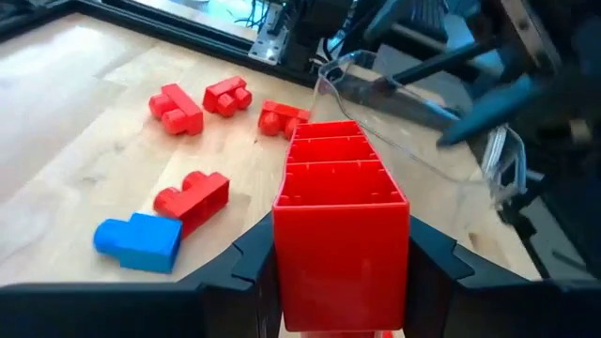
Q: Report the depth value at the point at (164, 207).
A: Around 25.2 cm.
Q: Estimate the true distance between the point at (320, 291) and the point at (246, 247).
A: Around 2.2 cm.
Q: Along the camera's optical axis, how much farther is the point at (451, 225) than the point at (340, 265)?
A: Around 31.1 cm.
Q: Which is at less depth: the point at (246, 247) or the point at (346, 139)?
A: The point at (246, 247).
